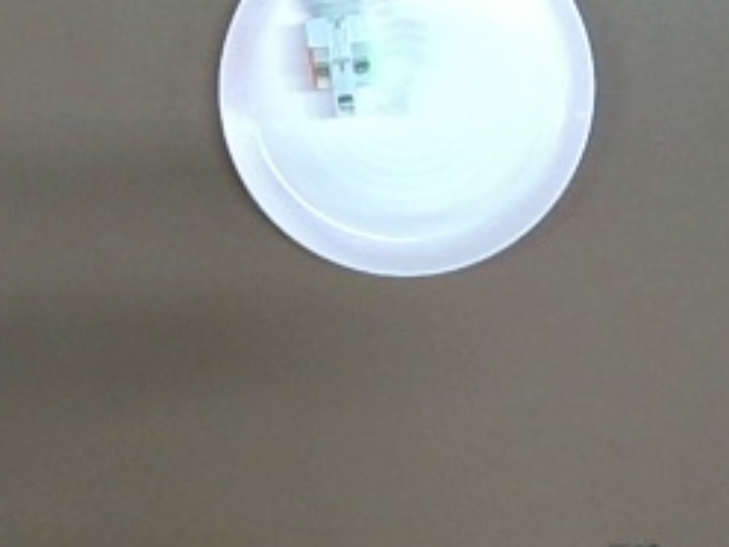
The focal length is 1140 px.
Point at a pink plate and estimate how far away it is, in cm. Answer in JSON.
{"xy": [407, 92], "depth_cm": 57.7}
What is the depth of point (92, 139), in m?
0.584
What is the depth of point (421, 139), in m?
0.580
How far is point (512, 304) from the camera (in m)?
0.591
